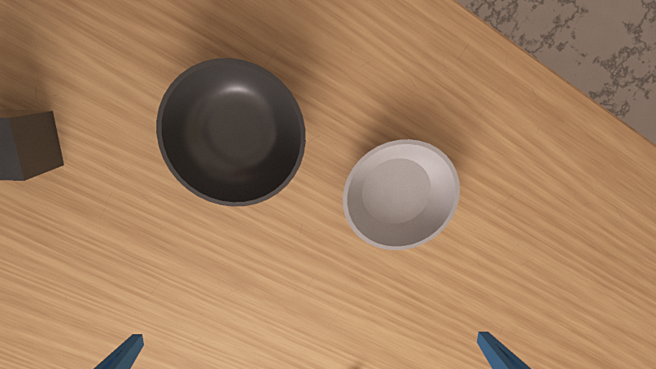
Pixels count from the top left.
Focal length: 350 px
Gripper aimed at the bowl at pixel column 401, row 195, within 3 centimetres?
no
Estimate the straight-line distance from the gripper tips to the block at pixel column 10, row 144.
20.6 centimetres
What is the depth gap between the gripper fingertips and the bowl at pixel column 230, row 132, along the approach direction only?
14.0 centimetres
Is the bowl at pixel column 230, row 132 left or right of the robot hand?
left
